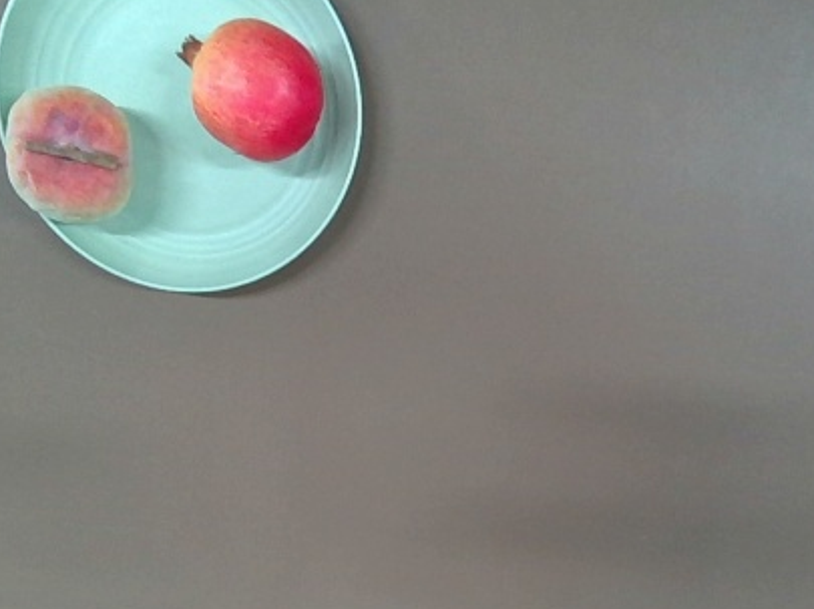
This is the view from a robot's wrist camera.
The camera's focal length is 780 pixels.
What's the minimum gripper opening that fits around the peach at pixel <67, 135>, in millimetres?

68 mm

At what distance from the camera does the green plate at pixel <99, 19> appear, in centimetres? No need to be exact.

48 cm

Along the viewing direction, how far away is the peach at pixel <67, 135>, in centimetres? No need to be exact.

44 cm

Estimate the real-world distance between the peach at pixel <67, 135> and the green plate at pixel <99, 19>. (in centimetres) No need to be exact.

10 cm

